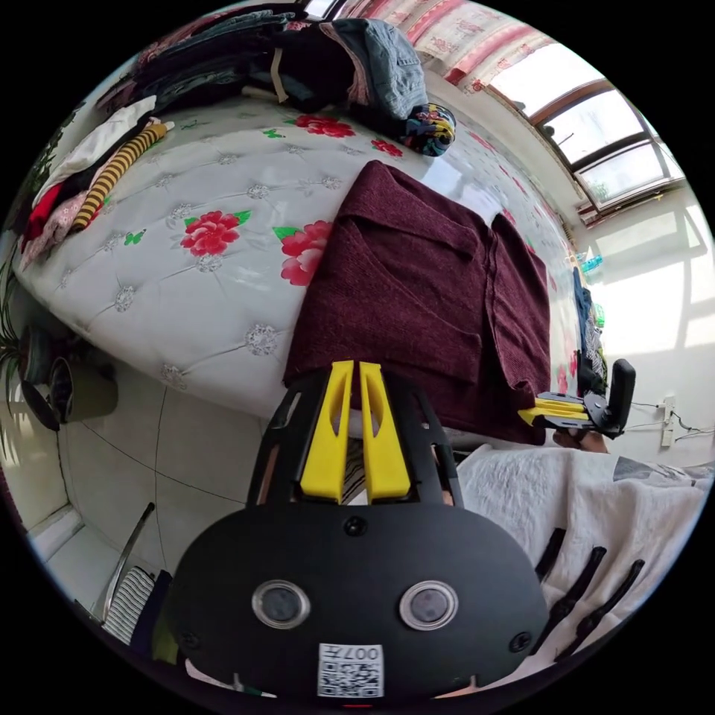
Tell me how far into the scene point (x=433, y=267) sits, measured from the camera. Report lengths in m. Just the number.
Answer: 0.319
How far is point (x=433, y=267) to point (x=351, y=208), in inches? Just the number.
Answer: 6.4
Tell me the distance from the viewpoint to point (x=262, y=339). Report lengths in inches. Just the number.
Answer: 8.9
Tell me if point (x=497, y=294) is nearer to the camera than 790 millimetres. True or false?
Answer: true
